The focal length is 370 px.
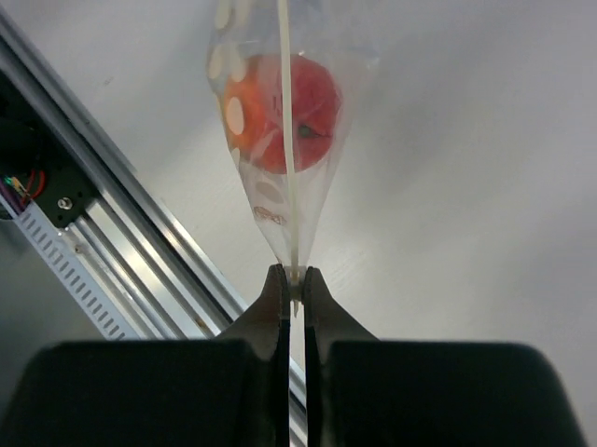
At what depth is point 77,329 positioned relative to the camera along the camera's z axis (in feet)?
1.443

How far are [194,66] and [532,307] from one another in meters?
0.396

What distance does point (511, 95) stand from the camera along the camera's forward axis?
0.308m

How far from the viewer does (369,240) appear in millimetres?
350

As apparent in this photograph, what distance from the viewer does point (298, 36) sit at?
1.117ft

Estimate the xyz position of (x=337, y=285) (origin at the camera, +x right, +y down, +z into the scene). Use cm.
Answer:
(3.4, 5.7, 36.2)

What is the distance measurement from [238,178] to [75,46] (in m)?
0.239

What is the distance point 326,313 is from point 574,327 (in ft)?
1.078

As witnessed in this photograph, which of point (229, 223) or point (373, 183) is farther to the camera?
point (229, 223)

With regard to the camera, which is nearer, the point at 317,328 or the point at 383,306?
the point at 317,328

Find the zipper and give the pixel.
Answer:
[291,177]

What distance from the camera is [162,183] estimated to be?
392 millimetres

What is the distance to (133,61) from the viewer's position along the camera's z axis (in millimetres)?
383

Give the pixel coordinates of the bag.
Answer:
(271,219)

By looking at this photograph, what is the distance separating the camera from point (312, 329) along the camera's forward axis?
0.278 feet

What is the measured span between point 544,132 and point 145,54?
39.0cm

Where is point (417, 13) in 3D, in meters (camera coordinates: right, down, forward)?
(0.101, -0.188, 0.318)

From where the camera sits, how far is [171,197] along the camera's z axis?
1.285 ft

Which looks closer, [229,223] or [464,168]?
[464,168]
